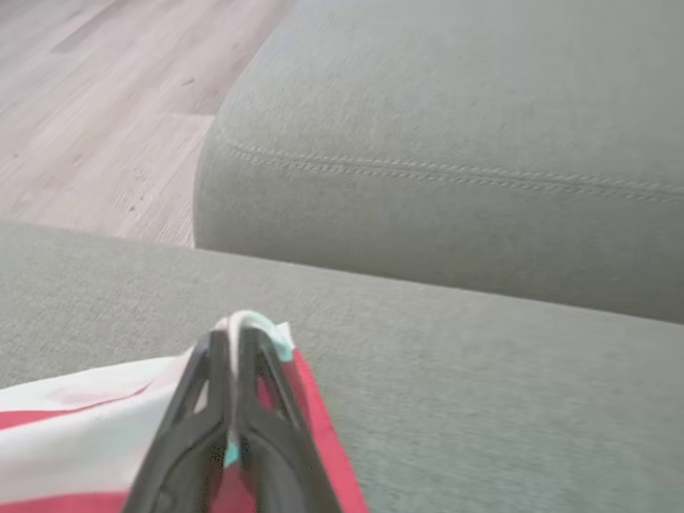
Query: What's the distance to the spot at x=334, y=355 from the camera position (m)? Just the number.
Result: 0.215
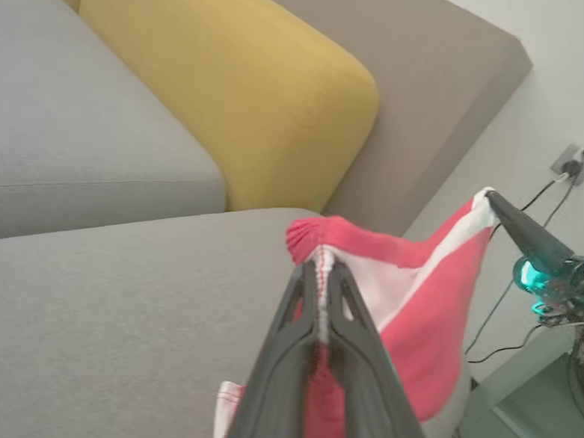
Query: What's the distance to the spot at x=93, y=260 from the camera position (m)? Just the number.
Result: 0.450
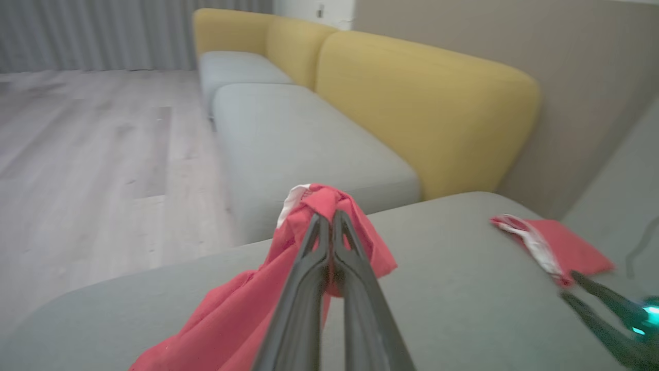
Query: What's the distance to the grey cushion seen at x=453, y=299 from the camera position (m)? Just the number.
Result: 0.400
